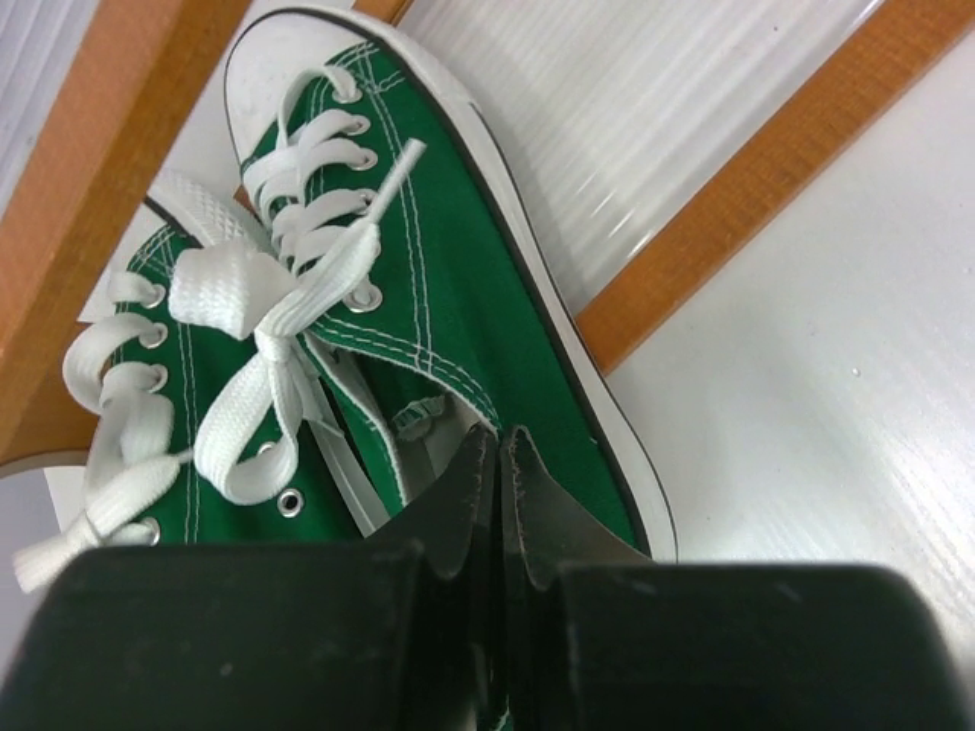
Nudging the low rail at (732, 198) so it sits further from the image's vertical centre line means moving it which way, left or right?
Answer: right
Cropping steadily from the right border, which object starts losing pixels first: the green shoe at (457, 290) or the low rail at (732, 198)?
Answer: the low rail
